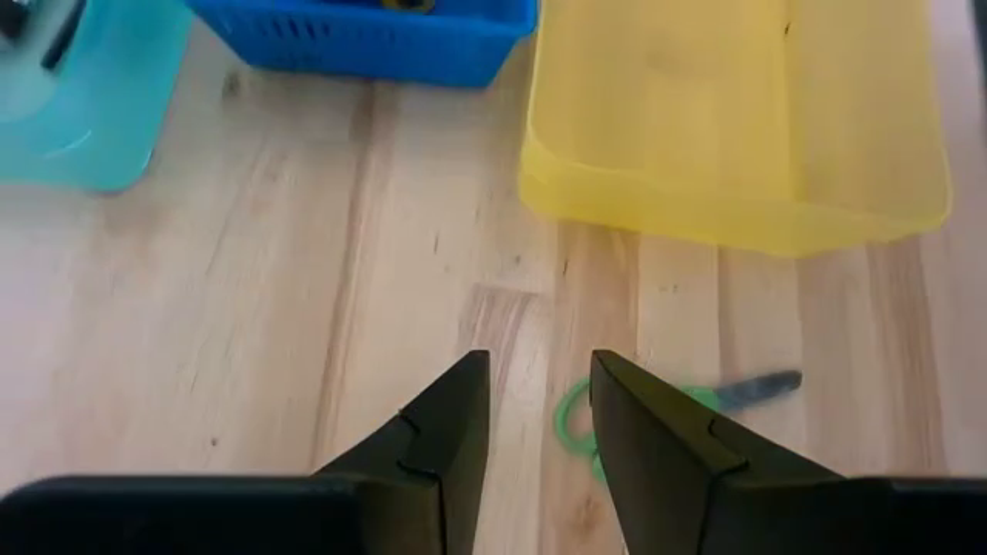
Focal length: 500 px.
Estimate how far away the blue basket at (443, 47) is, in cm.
23.2
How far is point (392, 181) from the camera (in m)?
0.249
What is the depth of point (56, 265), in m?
0.217
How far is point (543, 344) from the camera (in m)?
0.241
